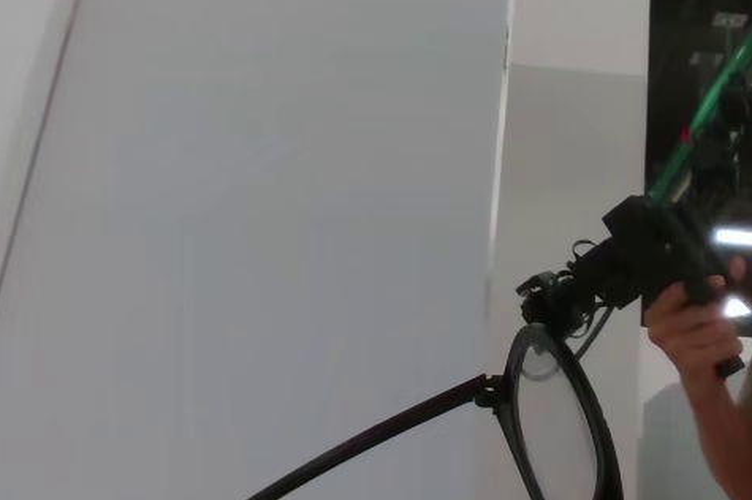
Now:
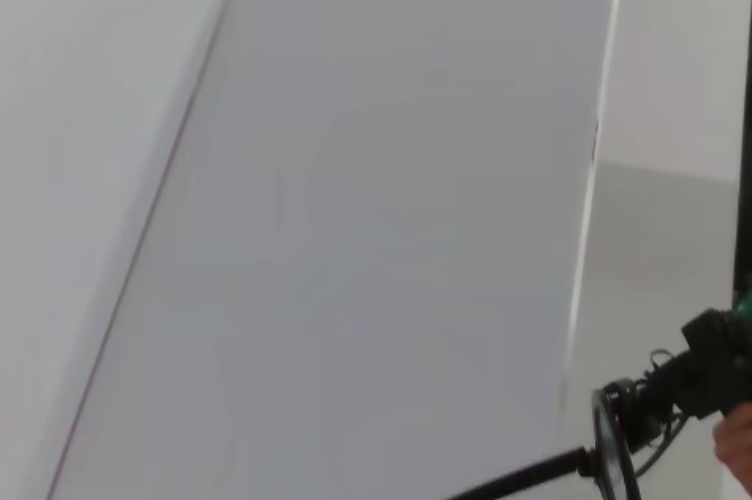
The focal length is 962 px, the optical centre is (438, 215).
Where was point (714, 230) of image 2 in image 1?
[625, 126]
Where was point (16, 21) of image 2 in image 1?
out of view
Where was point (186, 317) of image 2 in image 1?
[87, 257]
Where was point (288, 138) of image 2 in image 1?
[182, 59]
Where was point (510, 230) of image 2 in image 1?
[425, 145]
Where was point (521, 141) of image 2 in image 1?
[431, 51]
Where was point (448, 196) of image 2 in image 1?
[358, 114]
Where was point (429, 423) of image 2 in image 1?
[354, 348]
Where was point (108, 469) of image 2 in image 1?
[18, 421]
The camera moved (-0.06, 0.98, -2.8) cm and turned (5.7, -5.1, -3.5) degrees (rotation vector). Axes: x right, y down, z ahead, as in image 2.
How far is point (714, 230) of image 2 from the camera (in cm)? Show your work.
Same point in image 1: (625, 126)
Lens distortion: small
Without the rotation = (625, 126) rotated by (-5.7, 5.1, 3.5) degrees = (717, 235)
Parallax in y = 235 - 230 = 5 px, too small to triangulate
Depth by eye: about 185.6 cm
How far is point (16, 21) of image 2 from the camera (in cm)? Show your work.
Same point in image 1: out of view, so can't triangulate
Depth by eye: about 63.0 cm
